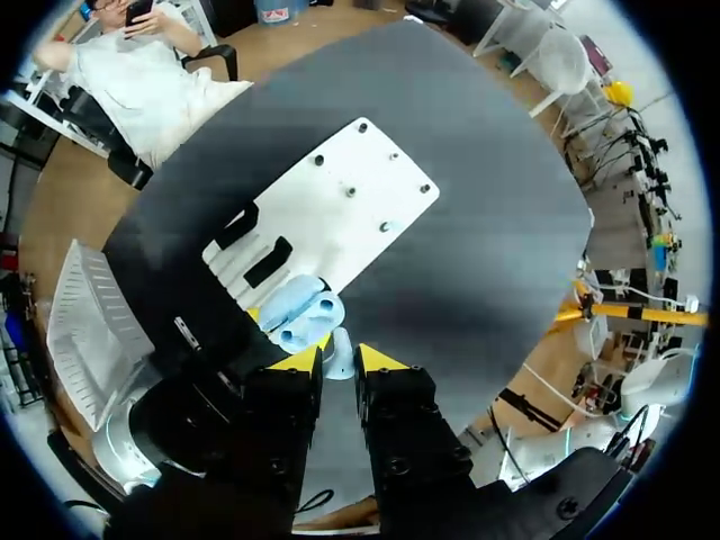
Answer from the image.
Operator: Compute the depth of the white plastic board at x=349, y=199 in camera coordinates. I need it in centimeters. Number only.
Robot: 29
